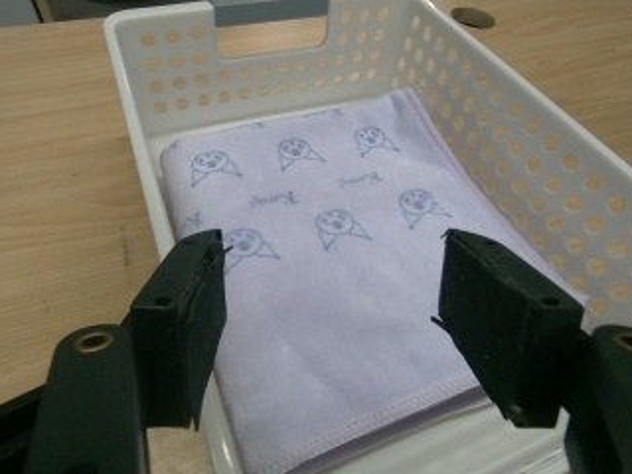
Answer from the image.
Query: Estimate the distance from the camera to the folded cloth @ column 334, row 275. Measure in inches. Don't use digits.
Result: Eight inches
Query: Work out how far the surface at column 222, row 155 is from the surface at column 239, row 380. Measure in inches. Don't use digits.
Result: Five inches
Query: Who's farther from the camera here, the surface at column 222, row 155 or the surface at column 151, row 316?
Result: The surface at column 222, row 155
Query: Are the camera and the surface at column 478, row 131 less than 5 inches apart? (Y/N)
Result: N
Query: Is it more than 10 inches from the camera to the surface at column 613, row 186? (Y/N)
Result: N
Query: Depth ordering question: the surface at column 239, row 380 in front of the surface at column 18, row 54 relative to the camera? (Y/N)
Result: Y
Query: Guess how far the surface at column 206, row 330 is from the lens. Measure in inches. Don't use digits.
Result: Three inches
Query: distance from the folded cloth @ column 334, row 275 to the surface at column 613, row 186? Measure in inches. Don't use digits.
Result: Five inches
